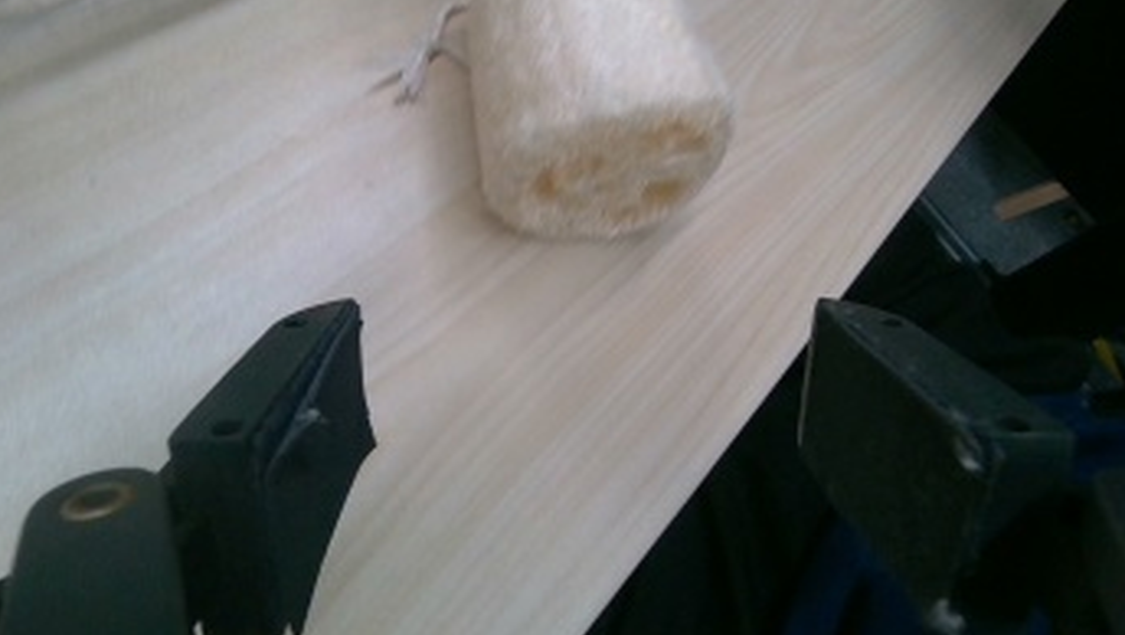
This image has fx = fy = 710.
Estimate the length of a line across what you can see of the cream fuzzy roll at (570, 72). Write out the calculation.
Physical size ≈ 6.0 cm
Opposite edges: (472, 72), (717, 72)
Size in pixels = 717 - 472 = 245 px
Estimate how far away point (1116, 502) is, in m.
0.061
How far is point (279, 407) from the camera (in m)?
0.073
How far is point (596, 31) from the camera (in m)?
0.161
